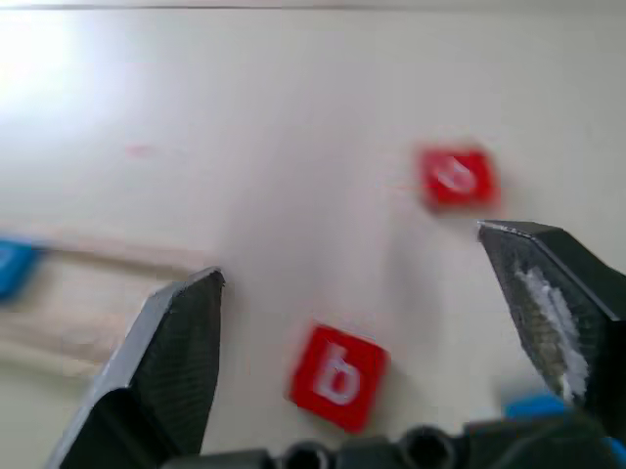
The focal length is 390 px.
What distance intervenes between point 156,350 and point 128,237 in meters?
0.114

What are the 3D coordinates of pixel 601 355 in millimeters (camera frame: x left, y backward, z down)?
(-48, -62, 19)

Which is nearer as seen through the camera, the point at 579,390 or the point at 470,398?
the point at 579,390

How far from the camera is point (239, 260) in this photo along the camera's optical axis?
6.45 inches

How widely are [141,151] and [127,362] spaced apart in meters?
0.149

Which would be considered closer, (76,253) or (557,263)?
(557,263)

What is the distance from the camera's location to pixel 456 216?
16.6cm

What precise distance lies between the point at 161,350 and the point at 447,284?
4.63 inches

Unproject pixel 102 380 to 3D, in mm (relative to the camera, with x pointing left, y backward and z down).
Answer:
(34, -63, 24)

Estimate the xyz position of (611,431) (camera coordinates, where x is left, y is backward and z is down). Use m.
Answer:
(-0.052, -0.066, 0.033)

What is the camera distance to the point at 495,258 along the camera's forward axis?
9.5cm

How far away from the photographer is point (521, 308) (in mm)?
84

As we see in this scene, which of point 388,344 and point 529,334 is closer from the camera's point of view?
point 529,334

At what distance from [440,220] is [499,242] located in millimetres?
75

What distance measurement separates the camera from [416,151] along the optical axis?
0.590ft

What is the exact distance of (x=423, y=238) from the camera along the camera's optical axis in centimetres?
16.3

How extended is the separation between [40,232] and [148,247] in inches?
2.03

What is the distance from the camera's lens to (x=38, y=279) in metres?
0.161

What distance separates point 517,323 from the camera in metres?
0.086

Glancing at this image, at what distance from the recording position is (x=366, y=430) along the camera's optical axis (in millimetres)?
130

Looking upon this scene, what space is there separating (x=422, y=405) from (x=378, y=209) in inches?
3.15
